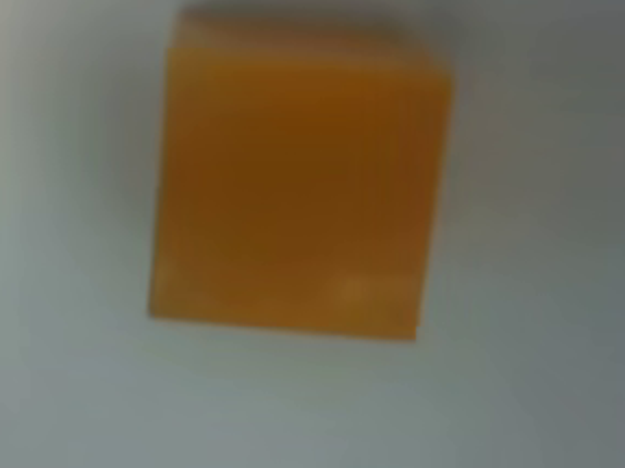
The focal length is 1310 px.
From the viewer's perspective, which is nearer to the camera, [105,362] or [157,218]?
[157,218]

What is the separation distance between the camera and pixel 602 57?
225 mm

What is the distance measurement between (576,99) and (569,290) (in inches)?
1.31

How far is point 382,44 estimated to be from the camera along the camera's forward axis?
0.214m

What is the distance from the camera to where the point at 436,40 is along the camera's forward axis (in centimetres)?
22.2

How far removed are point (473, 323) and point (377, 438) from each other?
27mm

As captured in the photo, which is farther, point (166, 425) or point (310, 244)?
point (166, 425)

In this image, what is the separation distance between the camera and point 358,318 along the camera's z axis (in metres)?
0.194

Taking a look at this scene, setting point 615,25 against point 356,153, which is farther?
point 615,25

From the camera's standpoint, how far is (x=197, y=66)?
0.182 meters

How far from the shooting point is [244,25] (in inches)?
8.45

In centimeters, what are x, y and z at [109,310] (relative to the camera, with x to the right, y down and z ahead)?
(-3.6, 1.3, 22.9)

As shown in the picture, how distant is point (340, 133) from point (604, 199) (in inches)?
2.53

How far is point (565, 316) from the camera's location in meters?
0.235

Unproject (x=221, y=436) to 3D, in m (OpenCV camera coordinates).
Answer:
(-0.017, 0.037, 0.236)

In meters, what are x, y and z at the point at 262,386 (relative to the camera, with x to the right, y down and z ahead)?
(-0.009, 0.027, 0.234)

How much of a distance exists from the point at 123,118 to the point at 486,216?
0.212ft

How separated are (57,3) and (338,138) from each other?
59 millimetres

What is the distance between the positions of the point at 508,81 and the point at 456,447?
0.066 meters

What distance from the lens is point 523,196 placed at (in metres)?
0.229

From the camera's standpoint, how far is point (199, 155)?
18.5 cm
